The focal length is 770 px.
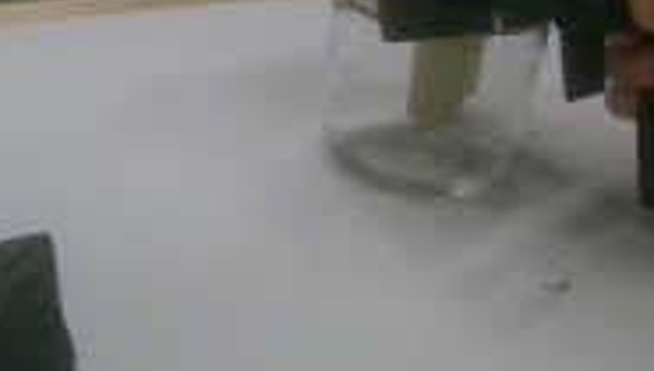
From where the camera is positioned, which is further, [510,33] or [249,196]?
[249,196]

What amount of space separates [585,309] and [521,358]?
1.59 inches

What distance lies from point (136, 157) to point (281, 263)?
84 mm

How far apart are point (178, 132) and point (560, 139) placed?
0.185m

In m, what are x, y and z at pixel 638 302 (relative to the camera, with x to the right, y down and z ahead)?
(0.108, 0.041, 0.264)

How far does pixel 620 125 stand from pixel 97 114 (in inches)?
10.37

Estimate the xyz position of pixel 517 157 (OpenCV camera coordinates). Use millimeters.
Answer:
(88, -13, 352)

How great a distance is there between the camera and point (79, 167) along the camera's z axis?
29.1cm

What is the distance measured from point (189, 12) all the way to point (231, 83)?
4.08 inches

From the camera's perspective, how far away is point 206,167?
0.303m

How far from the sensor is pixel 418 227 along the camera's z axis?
0.942 ft

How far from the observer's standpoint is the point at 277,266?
254mm

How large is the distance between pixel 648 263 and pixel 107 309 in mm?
197

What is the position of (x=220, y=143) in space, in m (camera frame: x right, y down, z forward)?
(-0.044, -0.018, 0.325)

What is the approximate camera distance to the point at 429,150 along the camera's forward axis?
11.58 inches

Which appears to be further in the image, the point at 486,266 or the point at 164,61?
the point at 164,61

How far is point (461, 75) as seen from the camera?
10.87 inches

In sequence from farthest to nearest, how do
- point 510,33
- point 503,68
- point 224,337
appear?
point 503,68 > point 510,33 > point 224,337

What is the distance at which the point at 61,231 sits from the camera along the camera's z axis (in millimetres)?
253

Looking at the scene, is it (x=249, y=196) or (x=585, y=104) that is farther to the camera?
(x=585, y=104)

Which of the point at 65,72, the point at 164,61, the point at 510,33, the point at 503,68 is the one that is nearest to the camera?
the point at 510,33

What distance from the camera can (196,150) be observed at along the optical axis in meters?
0.315

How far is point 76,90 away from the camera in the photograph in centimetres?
35.0
